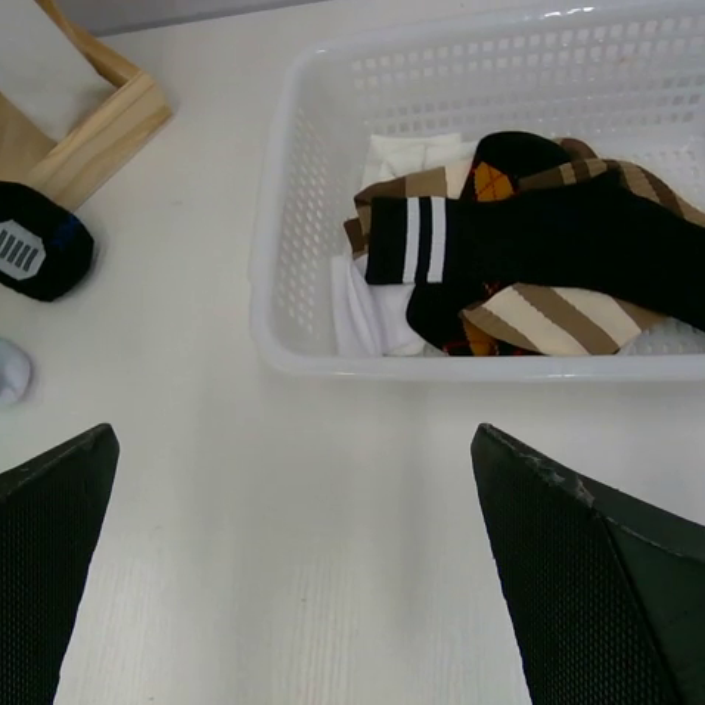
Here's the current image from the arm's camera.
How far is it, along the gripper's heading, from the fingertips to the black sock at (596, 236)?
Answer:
23.2 cm
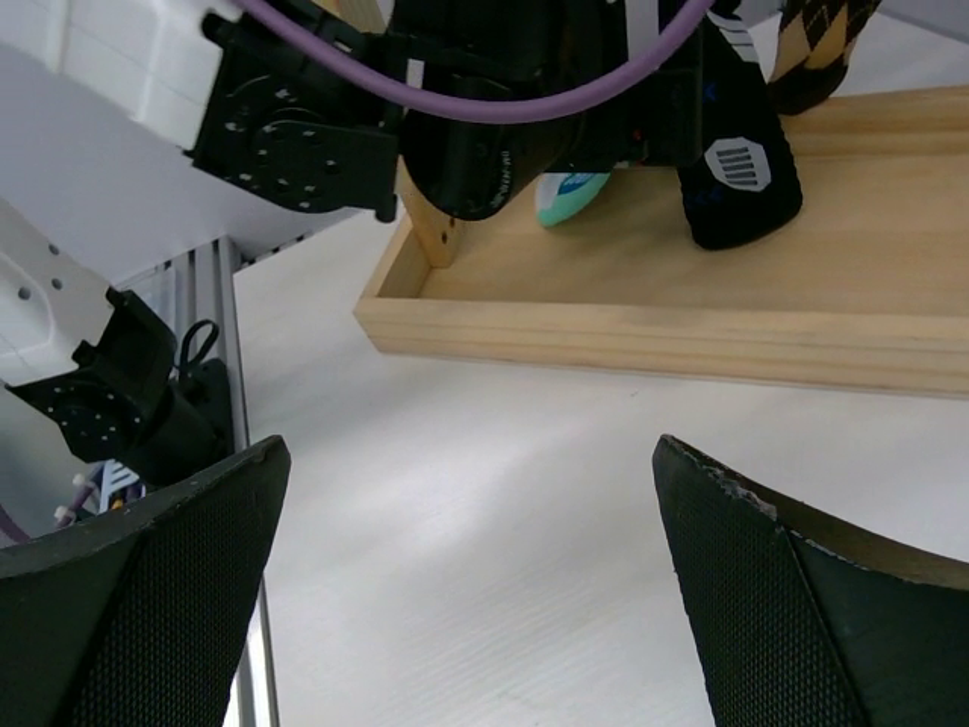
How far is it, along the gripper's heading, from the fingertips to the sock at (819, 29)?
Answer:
36.7 cm
